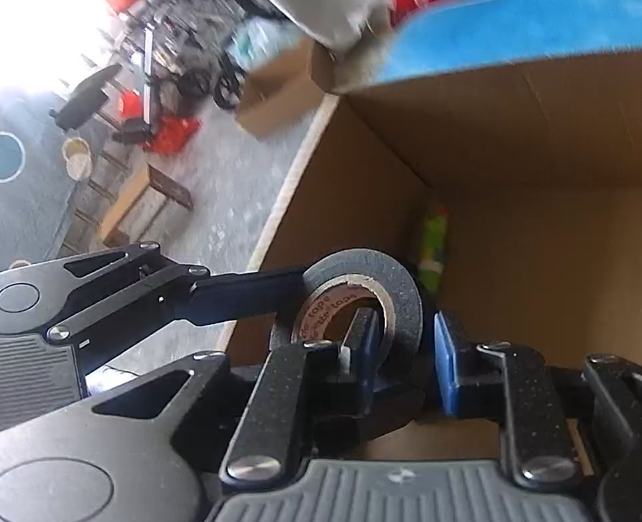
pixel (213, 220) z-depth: 60.2in
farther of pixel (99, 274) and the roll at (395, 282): Pixel (99, 274)
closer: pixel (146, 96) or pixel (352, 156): Pixel (352, 156)
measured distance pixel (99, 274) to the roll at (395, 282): 5.0in
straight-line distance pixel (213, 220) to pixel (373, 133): 49.4in
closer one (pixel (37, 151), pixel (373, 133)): Pixel (373, 133)
